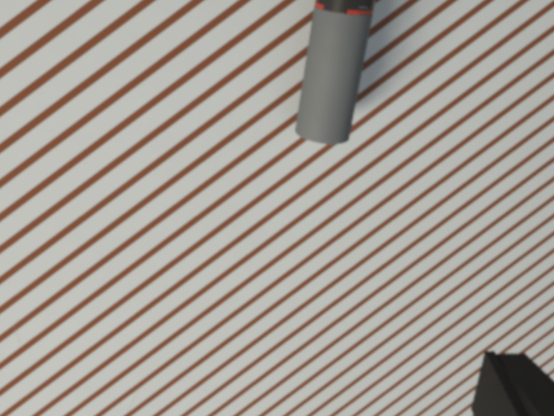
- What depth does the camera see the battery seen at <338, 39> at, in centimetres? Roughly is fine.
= 23
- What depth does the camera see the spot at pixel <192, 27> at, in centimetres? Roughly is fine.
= 23
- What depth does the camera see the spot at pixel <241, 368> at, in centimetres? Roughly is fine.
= 31
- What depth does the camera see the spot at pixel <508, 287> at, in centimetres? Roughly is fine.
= 35
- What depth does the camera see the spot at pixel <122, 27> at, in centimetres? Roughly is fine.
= 22
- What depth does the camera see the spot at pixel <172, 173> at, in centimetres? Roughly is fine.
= 25
